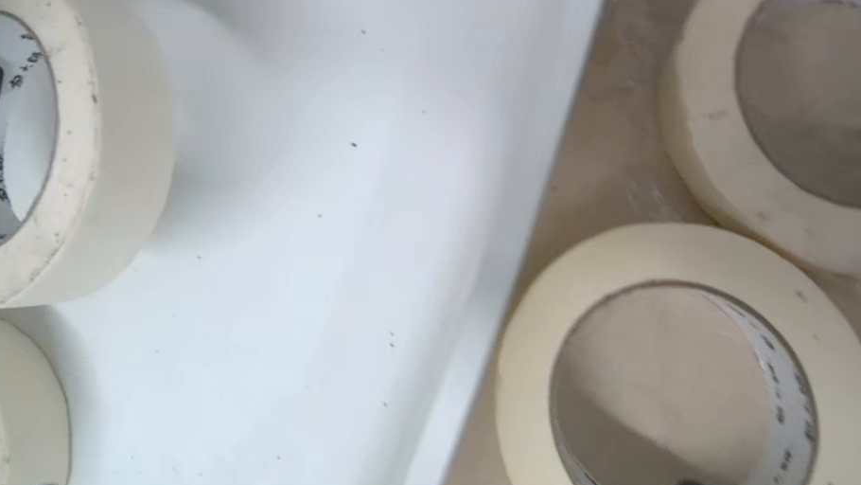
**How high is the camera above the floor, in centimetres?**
The camera is at 27.2 centimetres.

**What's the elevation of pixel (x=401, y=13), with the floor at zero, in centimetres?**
Its height is 0.0 centimetres.

